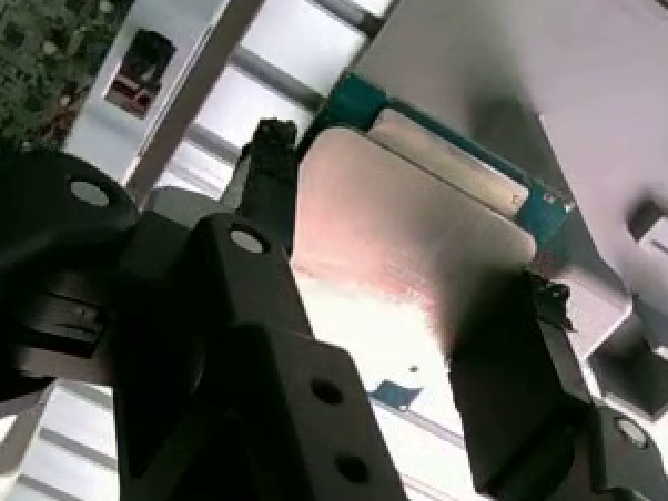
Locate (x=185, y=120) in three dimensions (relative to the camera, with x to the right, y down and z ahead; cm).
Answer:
(-6.1, -5.3, 36.4)

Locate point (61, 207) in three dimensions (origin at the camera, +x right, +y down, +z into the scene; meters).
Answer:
(-0.032, -0.005, 0.102)

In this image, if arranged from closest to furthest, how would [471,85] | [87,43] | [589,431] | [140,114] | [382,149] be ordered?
[589,431], [382,149], [140,114], [87,43], [471,85]

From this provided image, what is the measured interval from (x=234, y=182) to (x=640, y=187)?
292mm

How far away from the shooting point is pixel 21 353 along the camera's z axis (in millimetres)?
102

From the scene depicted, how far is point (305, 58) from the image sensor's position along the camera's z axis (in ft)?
1.217

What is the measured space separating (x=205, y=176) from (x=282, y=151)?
0.262 metres

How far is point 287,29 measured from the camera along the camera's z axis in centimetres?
36.4

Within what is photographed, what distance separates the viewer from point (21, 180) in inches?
4.03

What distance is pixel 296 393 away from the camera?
8.3cm

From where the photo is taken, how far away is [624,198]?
392 millimetres

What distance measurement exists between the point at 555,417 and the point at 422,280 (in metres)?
0.035

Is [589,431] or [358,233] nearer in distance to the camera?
[589,431]

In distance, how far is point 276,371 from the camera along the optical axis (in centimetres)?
8.4

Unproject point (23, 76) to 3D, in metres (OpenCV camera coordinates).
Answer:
(-0.123, -0.069, 0.353)

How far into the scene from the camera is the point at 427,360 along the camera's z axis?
6.16 inches

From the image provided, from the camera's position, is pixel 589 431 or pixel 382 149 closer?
pixel 589 431

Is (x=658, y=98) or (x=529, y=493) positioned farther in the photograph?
(x=658, y=98)

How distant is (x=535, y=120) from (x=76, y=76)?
0.605 feet

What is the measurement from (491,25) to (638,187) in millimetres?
99

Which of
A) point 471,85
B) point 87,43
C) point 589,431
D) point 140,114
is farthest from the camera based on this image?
point 471,85

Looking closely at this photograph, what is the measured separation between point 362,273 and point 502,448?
37 millimetres

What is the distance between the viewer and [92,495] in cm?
49.8
